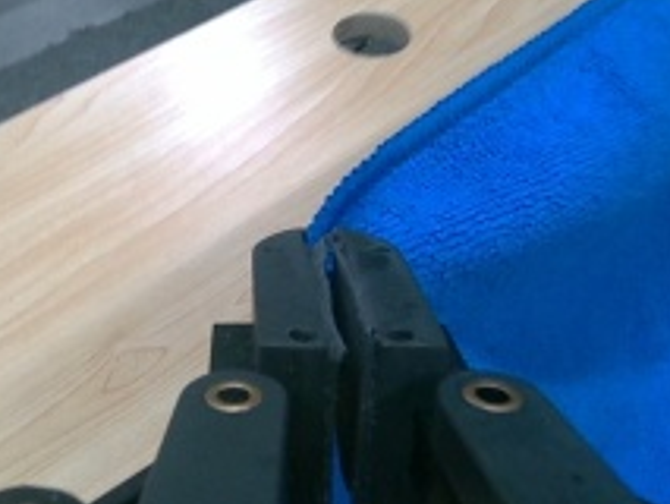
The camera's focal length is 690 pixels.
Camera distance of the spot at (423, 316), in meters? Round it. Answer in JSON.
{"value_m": 0.09}
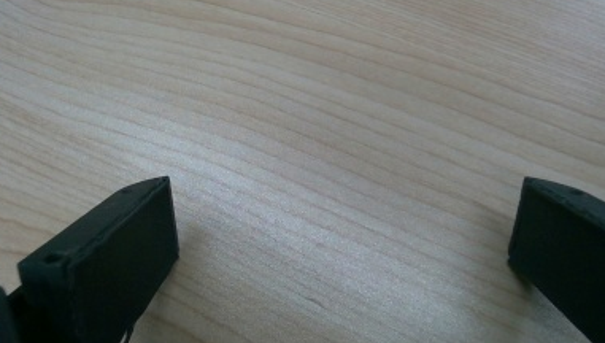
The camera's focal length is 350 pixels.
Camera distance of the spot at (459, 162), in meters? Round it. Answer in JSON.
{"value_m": 0.11}
